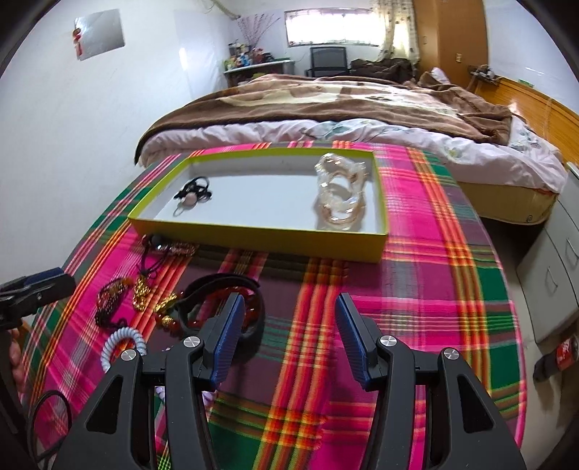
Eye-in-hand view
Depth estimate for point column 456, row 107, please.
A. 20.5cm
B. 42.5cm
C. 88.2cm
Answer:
C. 88.2cm
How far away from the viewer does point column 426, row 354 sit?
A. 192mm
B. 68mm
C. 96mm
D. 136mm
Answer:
B. 68mm
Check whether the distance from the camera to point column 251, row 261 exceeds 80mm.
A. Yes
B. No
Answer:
A. Yes
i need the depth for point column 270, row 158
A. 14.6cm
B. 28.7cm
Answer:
B. 28.7cm
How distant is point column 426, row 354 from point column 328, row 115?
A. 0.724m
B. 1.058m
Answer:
A. 0.724m
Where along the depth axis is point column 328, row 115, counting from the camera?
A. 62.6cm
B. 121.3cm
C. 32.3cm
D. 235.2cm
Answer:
A. 62.6cm
